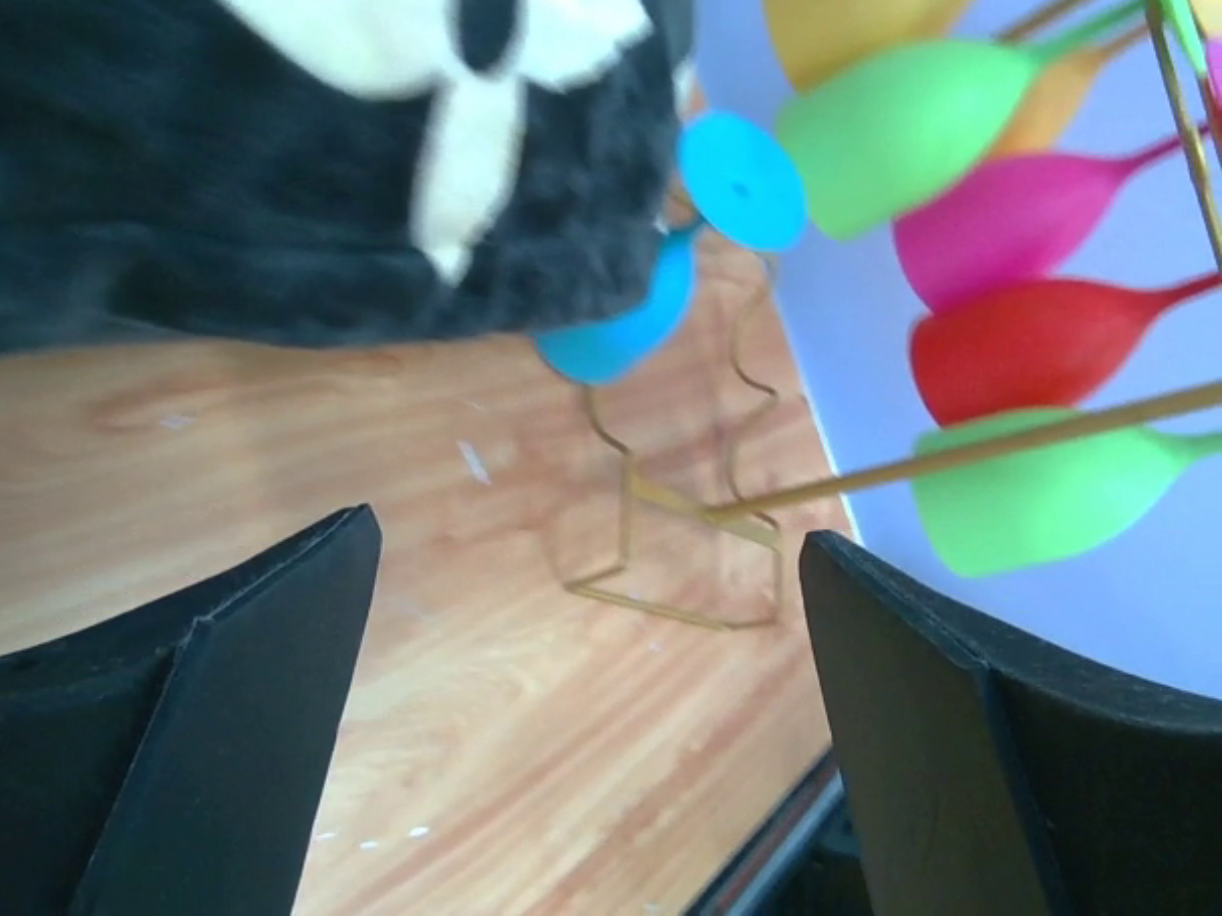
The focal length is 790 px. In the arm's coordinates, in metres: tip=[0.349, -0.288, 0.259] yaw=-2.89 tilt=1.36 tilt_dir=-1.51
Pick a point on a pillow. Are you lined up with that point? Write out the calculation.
Pillow: at (258, 145)
Where the gripper would land, going straight down: (187, 656)
Offset right in the picture ≈ -0.058 m (as if seen from straight overhead; perspective puts the point's pixel right of the landing spot)
Offset up in the picture ≈ 0.107 m
Picture right, in the arm's axes = (cos(yaw), sin(yaw)) = (cos(-2.89), sin(-2.89)) = (-0.969, -0.249)
Picture up, in the arm's axes = (-sin(yaw), cos(yaw)) = (0.249, -0.969)
Move = offset right * picture right + offset up * picture up = -0.058 * (-0.969, -0.249) + 0.107 * (0.249, -0.969) = (0.083, -0.089) m
Goal = tip + move = (0.349, -0.288) + (0.083, -0.089) = (0.432, -0.377) m
Length of the move = sqrt(0.083^2 + (-0.089)^2) = 0.122 m
Lined up (within 0.02 m)? 0.122 >= 0.02, so no
